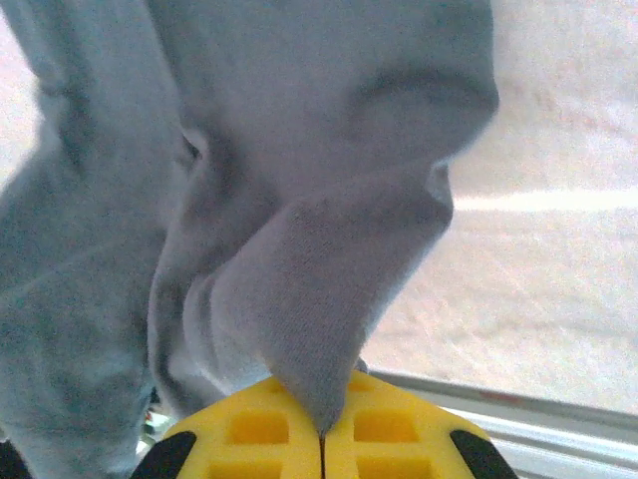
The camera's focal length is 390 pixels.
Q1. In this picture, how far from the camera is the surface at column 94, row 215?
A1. The camera is 208 mm from the surface at column 94, row 215.

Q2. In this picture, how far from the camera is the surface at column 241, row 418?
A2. The camera is 69 mm from the surface at column 241, row 418.

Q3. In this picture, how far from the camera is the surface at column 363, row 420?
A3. The camera is 70 mm from the surface at column 363, row 420.

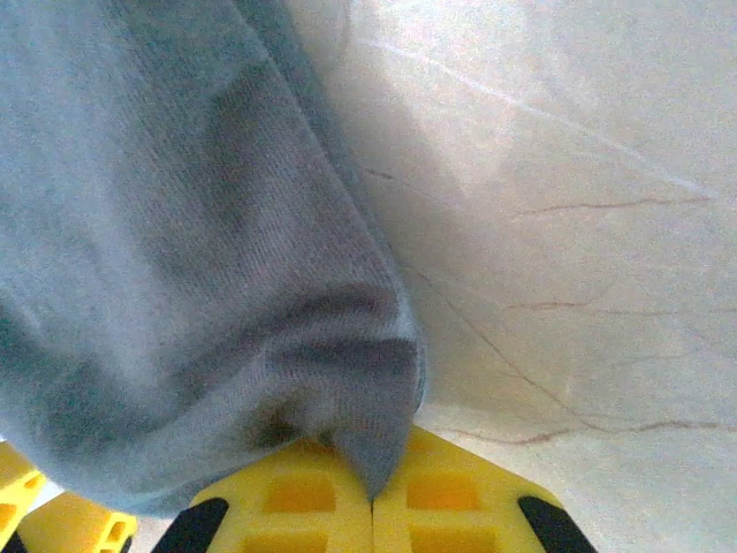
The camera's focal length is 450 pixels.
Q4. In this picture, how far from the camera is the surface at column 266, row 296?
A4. The camera is 88 mm from the surface at column 266, row 296.

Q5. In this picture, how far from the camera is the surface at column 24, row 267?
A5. The camera is 114 mm from the surface at column 24, row 267.

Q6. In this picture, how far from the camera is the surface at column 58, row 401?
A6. The camera is 118 mm from the surface at column 58, row 401.

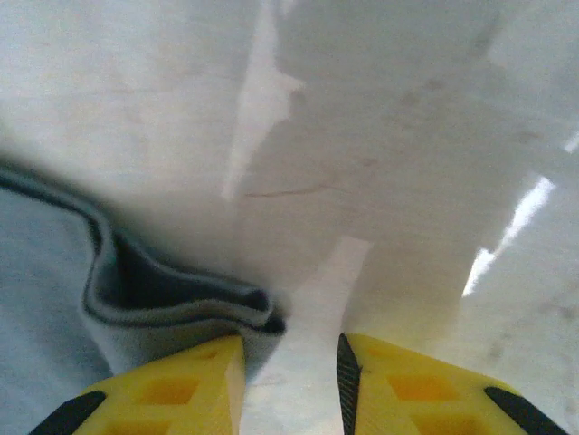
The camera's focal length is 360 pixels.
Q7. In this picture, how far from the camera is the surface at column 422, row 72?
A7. The camera is 56 mm from the surface at column 422, row 72.

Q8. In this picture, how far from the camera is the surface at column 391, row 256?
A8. The camera is 76 mm from the surface at column 391, row 256.

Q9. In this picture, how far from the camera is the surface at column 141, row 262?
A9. The camera is 91 mm from the surface at column 141, row 262.

